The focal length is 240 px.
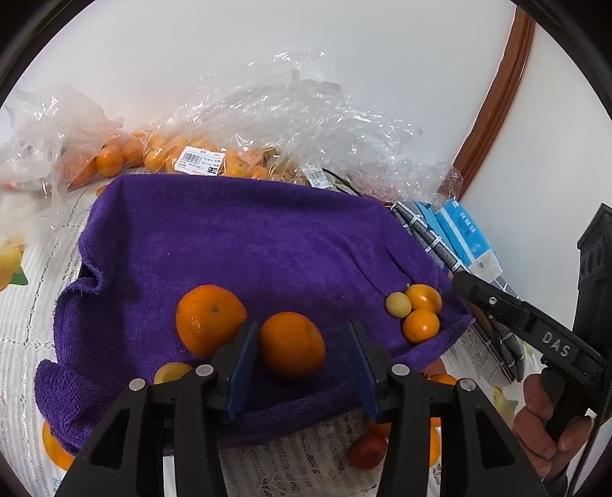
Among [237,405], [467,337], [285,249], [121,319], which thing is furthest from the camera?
[467,337]

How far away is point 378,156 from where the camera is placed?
0.398m

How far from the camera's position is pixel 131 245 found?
0.494ft

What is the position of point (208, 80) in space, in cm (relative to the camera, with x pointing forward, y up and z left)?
(24.4, 27.2, 13.7)

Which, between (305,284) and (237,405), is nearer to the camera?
(237,405)

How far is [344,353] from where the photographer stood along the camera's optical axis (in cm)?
16.1

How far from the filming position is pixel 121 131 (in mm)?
215

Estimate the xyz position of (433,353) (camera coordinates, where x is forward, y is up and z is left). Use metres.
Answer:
(0.154, -0.068, -0.102)

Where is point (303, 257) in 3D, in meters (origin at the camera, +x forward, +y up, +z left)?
(0.220, 0.008, -0.001)

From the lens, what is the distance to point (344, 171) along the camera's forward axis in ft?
1.091

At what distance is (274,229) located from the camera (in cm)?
23.5

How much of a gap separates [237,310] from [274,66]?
35.8 cm

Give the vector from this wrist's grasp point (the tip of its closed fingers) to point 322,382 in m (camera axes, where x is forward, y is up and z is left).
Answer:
(0.009, -0.042, -0.014)

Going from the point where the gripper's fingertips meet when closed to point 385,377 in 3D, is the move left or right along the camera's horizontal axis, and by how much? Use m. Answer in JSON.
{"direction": "right", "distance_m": 0.030}

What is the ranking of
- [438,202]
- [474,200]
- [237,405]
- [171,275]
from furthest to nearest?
[474,200]
[438,202]
[171,275]
[237,405]

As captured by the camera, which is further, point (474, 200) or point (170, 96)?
point (474, 200)

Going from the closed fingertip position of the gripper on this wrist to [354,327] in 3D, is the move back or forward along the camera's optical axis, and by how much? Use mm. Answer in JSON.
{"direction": "back", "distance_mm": 24}

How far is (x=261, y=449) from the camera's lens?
0.100 metres

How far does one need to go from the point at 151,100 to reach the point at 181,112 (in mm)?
63

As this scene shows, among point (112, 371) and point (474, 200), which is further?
point (474, 200)

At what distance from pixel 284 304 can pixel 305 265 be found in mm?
52

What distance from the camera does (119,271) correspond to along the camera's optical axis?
129 millimetres

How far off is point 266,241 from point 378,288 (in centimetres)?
11.8

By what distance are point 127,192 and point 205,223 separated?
0.270 feet

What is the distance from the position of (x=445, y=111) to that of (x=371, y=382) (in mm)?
624

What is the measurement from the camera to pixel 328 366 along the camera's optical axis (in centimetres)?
15.0

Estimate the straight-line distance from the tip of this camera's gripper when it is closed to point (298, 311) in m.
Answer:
0.042
